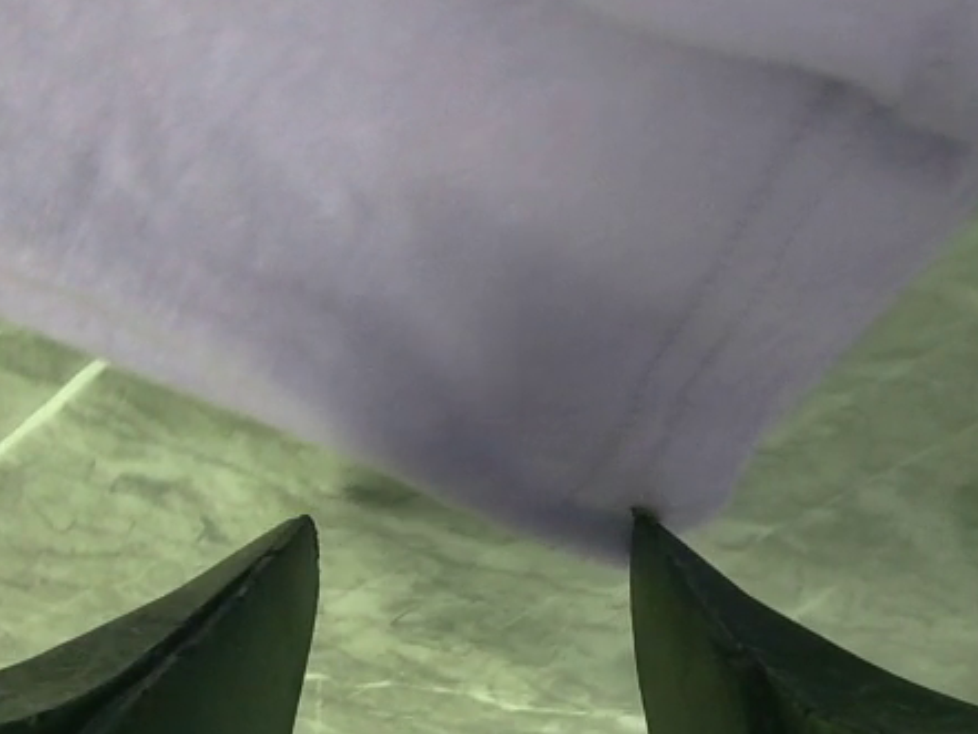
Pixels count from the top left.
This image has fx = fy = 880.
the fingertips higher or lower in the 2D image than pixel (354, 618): Higher.
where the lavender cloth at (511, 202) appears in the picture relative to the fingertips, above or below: Above.
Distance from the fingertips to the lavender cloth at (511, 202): 59 mm.
